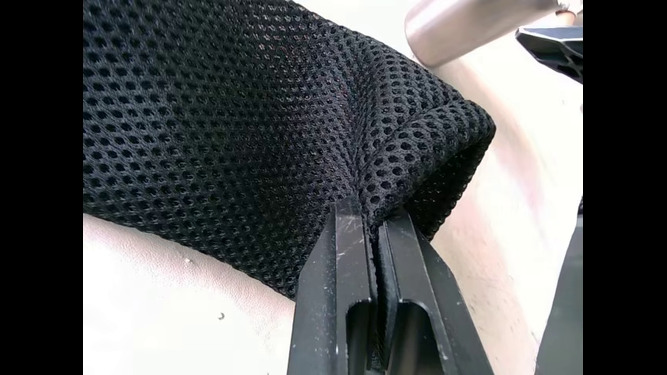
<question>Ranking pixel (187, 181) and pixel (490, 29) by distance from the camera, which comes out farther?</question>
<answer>Pixel (490, 29).</answer>
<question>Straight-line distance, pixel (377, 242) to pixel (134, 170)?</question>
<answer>6.5 cm.</answer>
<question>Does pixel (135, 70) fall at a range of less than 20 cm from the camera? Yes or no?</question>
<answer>Yes.</answer>
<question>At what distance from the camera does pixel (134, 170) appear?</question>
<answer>8.0 cm.</answer>
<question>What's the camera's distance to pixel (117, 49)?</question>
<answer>8.1 cm.</answer>
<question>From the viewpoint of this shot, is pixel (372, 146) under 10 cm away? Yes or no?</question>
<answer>Yes.</answer>
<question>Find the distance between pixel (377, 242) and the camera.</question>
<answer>6.9 cm.</answer>
